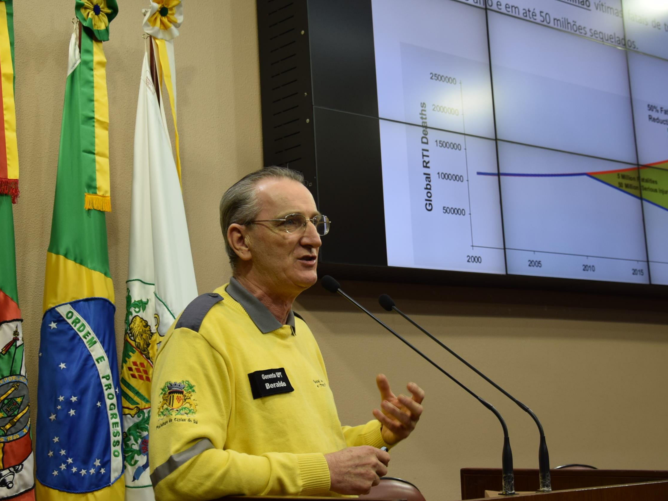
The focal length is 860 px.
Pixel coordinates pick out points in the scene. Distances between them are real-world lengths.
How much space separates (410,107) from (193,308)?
2027mm

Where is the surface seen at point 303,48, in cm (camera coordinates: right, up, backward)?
(-12, 79, -335)

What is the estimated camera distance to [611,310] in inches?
179

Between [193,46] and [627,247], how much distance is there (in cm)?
238

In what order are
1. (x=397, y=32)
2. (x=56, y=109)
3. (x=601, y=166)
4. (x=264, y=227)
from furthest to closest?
(x=601, y=166)
(x=397, y=32)
(x=56, y=109)
(x=264, y=227)

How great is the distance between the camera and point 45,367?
8.27ft

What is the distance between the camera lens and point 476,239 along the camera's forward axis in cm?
374

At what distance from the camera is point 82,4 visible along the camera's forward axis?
279cm

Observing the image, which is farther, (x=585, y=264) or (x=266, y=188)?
(x=585, y=264)

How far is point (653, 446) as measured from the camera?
179 inches

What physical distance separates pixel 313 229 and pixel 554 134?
2.47m

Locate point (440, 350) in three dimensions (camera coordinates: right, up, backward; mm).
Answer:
(472, -442, -3824)

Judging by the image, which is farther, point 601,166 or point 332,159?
point 601,166

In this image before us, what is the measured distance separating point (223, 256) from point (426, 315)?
3.22 ft

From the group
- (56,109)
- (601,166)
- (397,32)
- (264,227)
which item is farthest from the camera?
(601,166)

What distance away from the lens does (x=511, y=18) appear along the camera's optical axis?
415cm

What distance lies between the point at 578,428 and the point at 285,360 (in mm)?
2810

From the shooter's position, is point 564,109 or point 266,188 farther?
point 564,109

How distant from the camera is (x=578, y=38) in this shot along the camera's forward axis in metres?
4.41

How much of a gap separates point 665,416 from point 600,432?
55cm

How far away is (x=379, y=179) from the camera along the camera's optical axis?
11.2ft

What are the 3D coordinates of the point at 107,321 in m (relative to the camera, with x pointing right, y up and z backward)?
(-0.69, -0.22, -2.65)

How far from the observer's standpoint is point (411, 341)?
371cm
